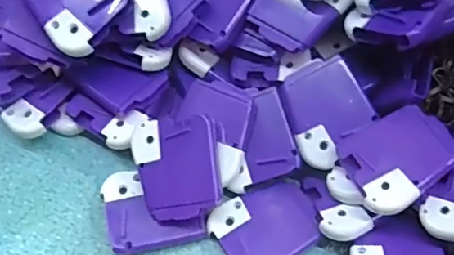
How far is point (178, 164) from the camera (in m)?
0.31
